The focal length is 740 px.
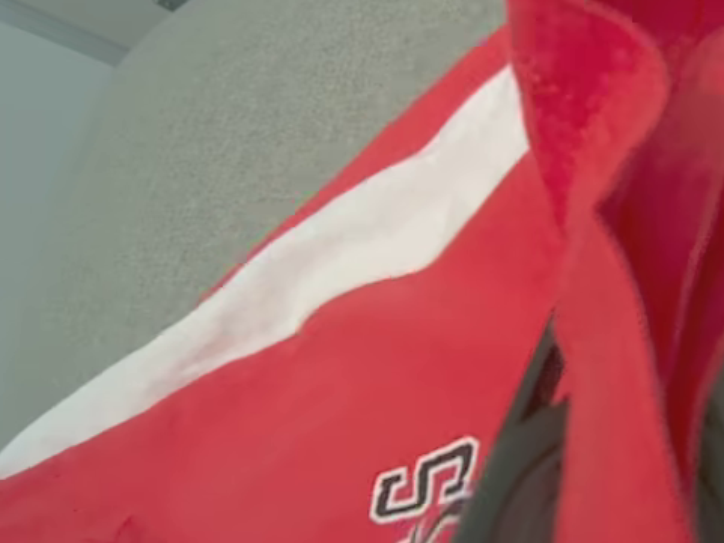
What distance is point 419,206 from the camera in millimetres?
174

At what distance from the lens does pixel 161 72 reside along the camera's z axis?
0.434 metres

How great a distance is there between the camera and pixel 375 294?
17.3cm

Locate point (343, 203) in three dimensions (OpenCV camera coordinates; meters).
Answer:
(-0.004, -0.017, 0.200)

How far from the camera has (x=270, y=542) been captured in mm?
161

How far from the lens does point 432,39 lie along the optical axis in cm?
21.0

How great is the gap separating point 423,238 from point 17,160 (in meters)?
0.843

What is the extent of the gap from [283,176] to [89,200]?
0.239m

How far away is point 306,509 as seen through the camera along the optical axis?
15.7 centimetres

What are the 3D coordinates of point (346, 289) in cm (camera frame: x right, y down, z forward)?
(-0.3, 0.4, 18.4)

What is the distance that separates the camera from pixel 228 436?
195 mm

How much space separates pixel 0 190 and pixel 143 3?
295 millimetres

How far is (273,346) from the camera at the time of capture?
19.9 centimetres

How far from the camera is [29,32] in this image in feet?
3.084

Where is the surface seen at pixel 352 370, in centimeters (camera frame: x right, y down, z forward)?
(-0.1, 2.1, 16.5)
